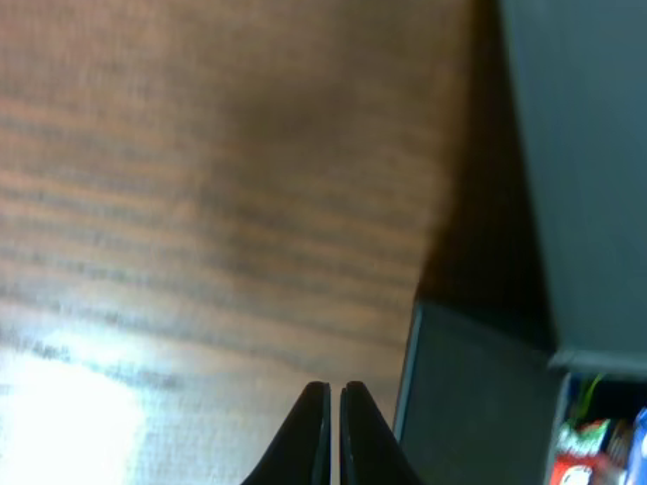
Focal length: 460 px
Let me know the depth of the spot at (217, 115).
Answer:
About 6 in.
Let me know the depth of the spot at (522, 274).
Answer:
About 8 in.
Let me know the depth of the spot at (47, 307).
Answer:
About 6 in.
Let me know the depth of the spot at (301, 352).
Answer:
About 7 in.
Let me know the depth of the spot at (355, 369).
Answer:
About 7 in.
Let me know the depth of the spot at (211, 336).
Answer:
About 7 in.
